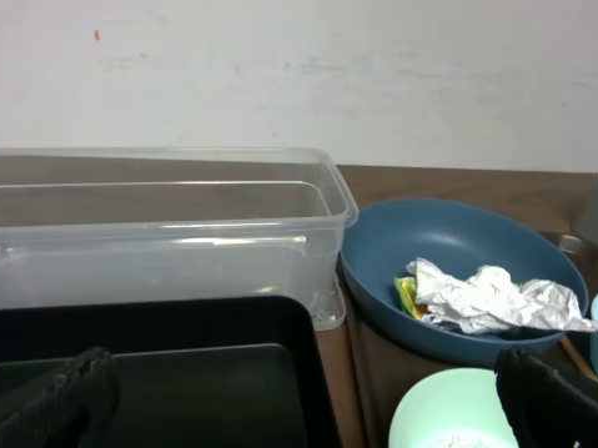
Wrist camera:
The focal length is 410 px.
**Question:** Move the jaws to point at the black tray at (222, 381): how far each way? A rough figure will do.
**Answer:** left: 56 millimeters; down: 147 millimeters

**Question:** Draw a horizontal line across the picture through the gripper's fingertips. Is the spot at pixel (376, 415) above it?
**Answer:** no

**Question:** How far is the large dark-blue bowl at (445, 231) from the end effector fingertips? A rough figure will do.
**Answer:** 362 millimeters

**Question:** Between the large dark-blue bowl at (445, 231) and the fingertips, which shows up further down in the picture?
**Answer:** the fingertips

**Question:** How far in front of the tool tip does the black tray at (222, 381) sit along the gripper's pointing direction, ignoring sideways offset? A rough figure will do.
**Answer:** 132 millimeters

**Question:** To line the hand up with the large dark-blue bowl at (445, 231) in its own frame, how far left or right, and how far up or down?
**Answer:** right: 147 millimeters; down: 120 millimeters

